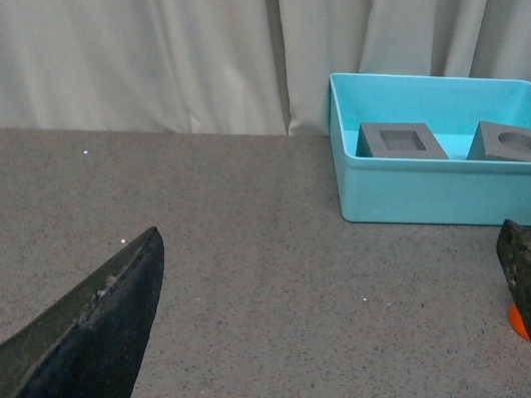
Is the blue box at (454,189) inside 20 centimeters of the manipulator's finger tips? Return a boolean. false
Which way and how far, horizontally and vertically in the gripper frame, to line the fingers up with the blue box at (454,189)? right 17.8 centimeters, down 18.4 centimeters
